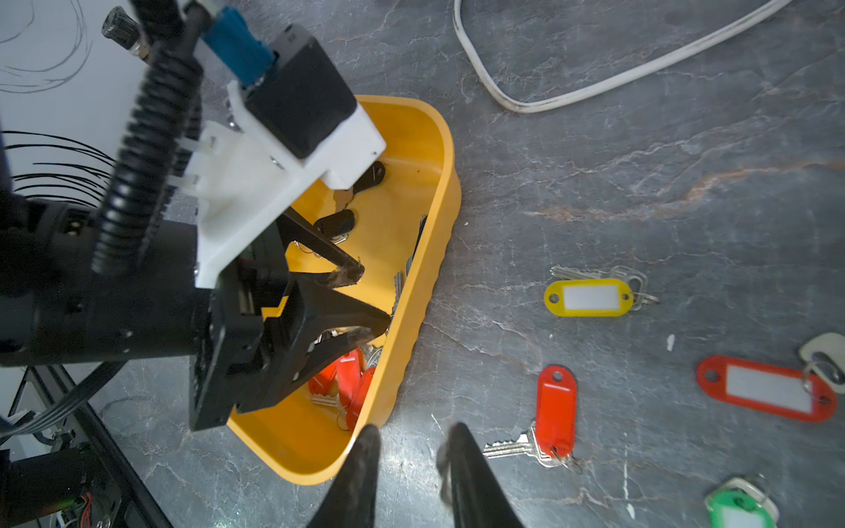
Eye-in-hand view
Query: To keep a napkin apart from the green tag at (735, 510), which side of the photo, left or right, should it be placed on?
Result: left
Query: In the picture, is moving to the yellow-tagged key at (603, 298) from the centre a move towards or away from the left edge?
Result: away from
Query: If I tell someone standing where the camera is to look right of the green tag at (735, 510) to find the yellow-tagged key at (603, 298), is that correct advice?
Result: no
